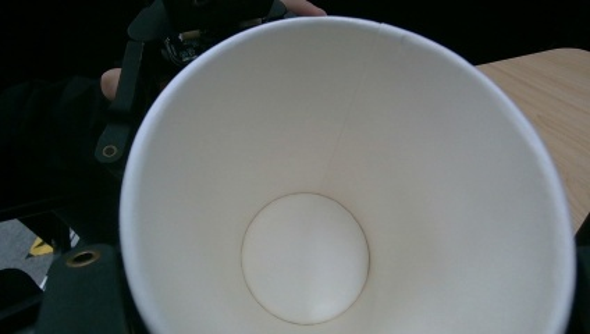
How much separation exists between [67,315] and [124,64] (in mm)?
111

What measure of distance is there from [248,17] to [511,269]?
0.138 meters

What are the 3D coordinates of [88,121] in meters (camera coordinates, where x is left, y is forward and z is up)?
(0.193, 0.281, 0.042)

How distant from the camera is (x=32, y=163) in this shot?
0.302m

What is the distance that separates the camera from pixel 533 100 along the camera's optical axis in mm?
379

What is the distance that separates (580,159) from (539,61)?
253 millimetres

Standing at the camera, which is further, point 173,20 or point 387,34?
point 173,20

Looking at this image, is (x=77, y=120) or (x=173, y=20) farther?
(x=77, y=120)

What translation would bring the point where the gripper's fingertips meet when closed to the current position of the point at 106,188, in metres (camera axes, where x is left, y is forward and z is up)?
(0.225, 0.233, -0.019)

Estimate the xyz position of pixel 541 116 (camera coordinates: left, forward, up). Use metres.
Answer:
(-0.291, 0.352, 0.059)

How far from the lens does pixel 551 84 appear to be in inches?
15.92

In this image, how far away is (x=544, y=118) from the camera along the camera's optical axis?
1.137 feet

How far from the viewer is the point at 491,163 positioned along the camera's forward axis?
0.235ft

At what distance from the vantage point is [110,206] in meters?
0.392

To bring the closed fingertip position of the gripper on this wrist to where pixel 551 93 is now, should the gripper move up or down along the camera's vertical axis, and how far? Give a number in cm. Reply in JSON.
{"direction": "up", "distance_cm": 10.0}

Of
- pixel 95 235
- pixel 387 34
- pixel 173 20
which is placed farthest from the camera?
pixel 95 235

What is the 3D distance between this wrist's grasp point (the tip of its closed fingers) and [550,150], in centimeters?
31.5

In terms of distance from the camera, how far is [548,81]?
41.2 centimetres

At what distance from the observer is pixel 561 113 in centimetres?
35.0

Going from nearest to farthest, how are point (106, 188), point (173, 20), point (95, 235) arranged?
point (173, 20) < point (106, 188) < point (95, 235)

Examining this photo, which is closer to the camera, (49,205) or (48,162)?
(48,162)

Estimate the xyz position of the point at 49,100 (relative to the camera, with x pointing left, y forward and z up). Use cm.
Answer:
(23.5, 28.8, 6.3)

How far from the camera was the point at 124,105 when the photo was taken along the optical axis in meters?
0.118

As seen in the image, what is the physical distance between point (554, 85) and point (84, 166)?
0.582 meters

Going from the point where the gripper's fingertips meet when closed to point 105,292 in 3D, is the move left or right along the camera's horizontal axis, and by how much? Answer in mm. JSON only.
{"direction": "left", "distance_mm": 42}

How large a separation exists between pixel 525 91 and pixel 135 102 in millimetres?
471

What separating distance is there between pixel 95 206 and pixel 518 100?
55.7cm
